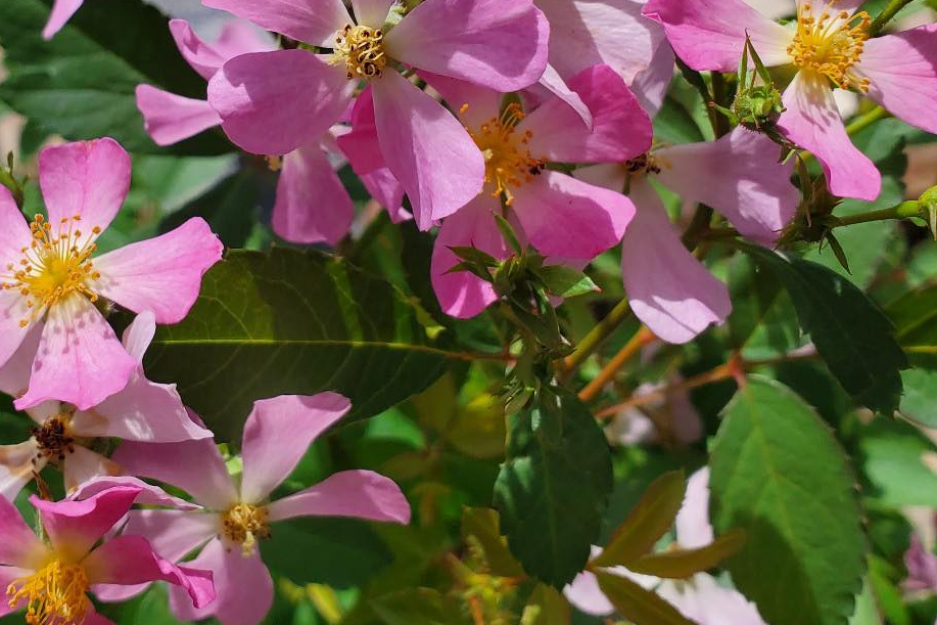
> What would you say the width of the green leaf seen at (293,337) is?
1.0 inches.
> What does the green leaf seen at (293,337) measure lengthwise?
2.0 inches.
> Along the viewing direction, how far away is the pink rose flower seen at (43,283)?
13.9 inches.
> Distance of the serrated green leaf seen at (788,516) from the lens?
15.6 inches.
